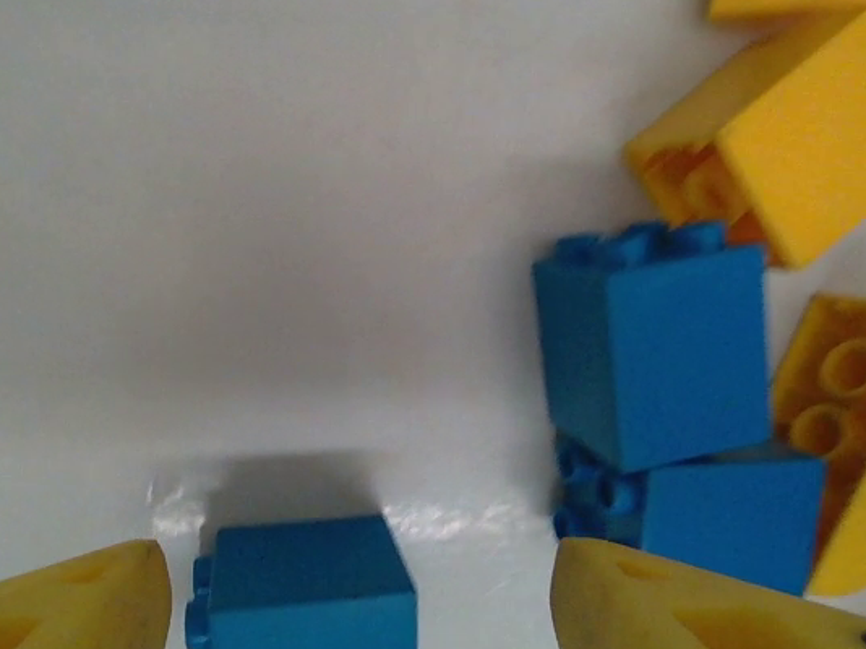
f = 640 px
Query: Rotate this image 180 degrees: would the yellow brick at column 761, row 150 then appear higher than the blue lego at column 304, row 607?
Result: No.
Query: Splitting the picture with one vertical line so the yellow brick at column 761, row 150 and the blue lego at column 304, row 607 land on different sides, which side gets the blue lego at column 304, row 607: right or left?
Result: Left.
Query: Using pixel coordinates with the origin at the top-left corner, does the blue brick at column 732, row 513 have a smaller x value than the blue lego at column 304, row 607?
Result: No.
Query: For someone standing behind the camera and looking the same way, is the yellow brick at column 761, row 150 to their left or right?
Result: Right.
